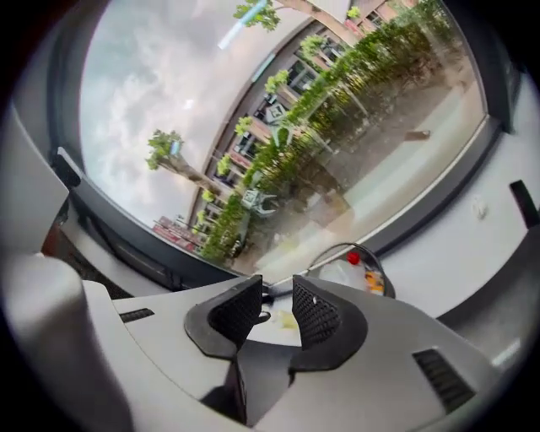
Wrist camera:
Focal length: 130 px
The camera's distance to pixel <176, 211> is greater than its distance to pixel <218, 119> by 194 mm.
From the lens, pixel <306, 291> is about 80 mm away.
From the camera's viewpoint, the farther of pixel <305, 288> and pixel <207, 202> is pixel <207, 202>.
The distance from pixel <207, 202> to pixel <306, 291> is 564 mm.
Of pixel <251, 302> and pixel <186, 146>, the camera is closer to pixel <251, 302>.
